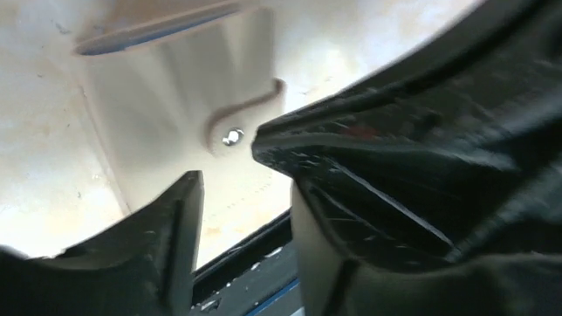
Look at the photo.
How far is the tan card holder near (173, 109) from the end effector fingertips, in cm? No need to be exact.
Roughly 4 cm
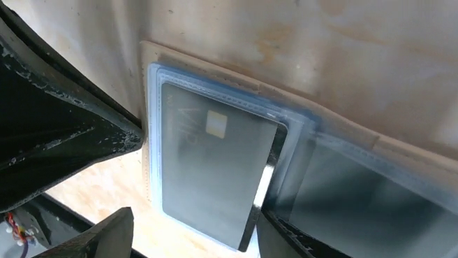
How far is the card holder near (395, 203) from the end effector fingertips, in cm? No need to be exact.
Roughly 8 cm
